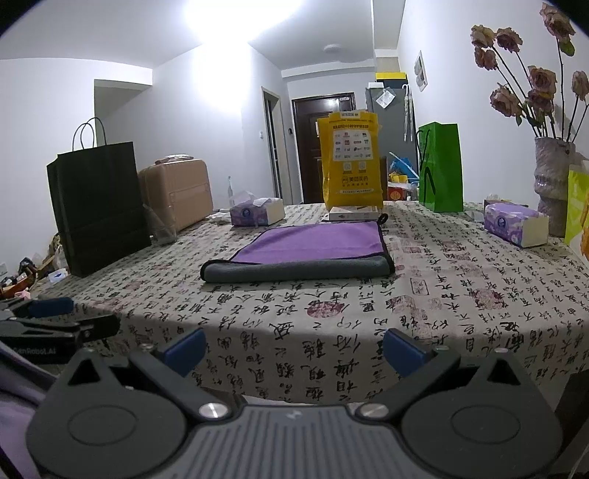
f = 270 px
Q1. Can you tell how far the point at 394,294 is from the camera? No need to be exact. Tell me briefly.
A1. The point at 394,294 lies at roughly 32 centimetres from the camera.

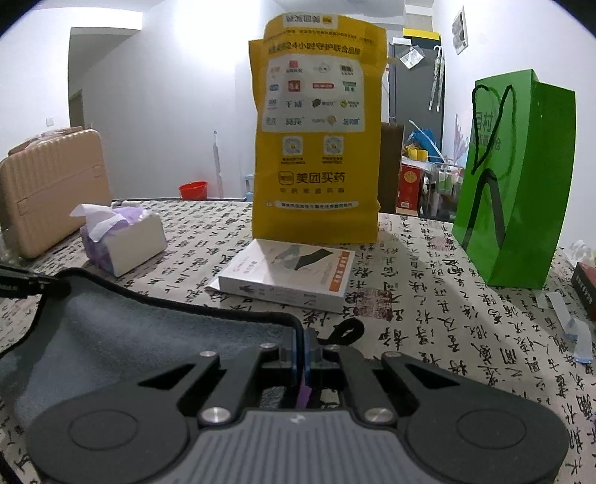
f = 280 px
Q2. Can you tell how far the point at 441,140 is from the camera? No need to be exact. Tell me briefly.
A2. The point at 441,140 lies at roughly 230 centimetres from the camera.

